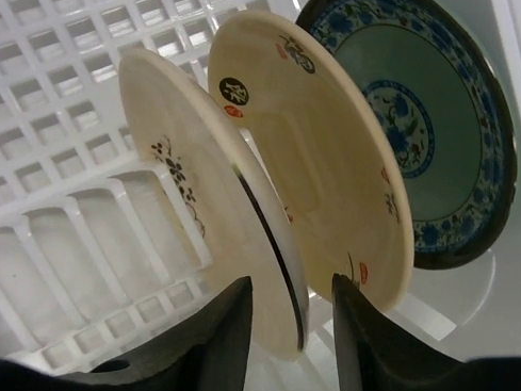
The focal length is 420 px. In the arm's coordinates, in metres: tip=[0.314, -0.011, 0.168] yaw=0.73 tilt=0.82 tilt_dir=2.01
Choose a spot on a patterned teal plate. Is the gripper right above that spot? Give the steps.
Patterned teal plate: pixel (433, 121)
Going straight down, the gripper lands at: (292, 285)
Error right in the picture ≈ 0.079 m
Error up in the picture ≈ 0.065 m
Picture right, in the arm's axes = (cos(yaw), sin(yaw)) = (cos(0.73), sin(0.73)) = (0.745, 0.667)
Picture up, in the arm's axes = (-sin(yaw), cos(yaw)) = (-0.667, 0.745)
Move = error right · picture right + error up · picture up = 0.079 · (0.745, 0.667) + 0.065 · (-0.667, 0.745) = (0.015, 0.101) m
Goal = tip + move = (0.314, -0.011) + (0.015, 0.101) = (0.329, 0.090) m
Distance to move = √(0.015² + 0.101²) = 0.102 m
Lined up (within 0.02 m)? 0.102 ≥ 0.02, so no
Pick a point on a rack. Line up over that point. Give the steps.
Rack: pixel (50, 68)
Going straight down, the gripper lands at: (292, 285)
Error right in the picture ≈ -0.103 m
Error up in the picture ≈ 0.103 m
Picture right, in the arm's axes = (cos(yaw), sin(yaw)) = (cos(0.73), sin(0.73)) = (0.745, 0.667)
Picture up, in the arm's axes = (-sin(yaw), cos(yaw)) = (-0.667, 0.745)
Move = error right · picture right + error up · picture up = -0.103 · (0.745, 0.667) + 0.103 · (-0.667, 0.745) = (-0.145, 0.008) m
Goal = tip + move = (0.314, -0.011) + (-0.145, 0.008) = (0.169, -0.003) m
Distance to move = √((-0.145)² + 0.008²) = 0.145 m
Lined up before the move (within 0.02 m)? 0.145 ≥ 0.02, so no
